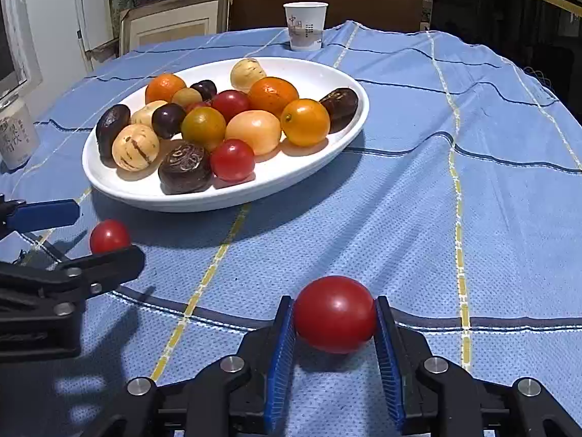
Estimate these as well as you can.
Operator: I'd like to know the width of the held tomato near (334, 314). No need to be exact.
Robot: Measured across, the held tomato near (334, 314) comes to 3 centimetres.
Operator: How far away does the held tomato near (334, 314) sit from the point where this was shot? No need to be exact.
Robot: The range from the camera to the held tomato near (334, 314) is 11 centimetres.
